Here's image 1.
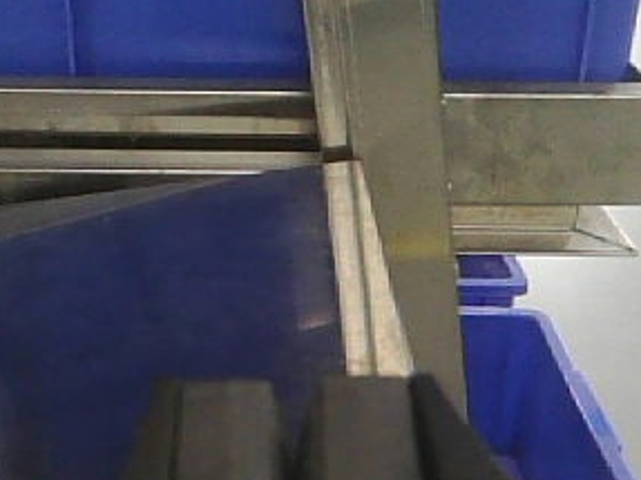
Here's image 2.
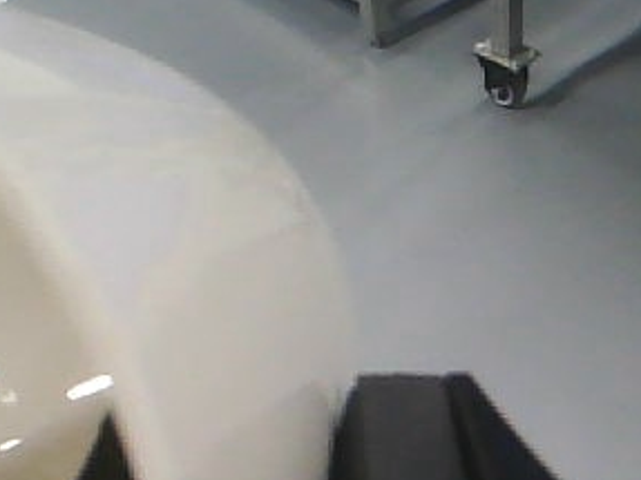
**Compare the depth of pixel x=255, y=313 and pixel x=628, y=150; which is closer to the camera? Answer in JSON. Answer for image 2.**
{"answer": "pixel x=255, y=313"}

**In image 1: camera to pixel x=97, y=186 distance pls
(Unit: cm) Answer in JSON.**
{"answer_cm": 58.6}

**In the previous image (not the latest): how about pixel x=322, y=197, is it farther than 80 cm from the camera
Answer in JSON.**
{"answer": false}

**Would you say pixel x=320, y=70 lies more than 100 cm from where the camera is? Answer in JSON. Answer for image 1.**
{"answer": false}

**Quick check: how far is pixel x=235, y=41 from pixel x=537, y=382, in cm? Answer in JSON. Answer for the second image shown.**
{"answer_cm": 98.7}

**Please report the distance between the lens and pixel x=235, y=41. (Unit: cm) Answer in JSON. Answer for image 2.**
{"answer_cm": 209.3}

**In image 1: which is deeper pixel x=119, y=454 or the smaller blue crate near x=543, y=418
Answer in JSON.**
{"answer": "smaller blue crate near x=543, y=418"}

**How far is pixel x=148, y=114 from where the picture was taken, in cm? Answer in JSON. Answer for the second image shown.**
{"answer_cm": 12.4}

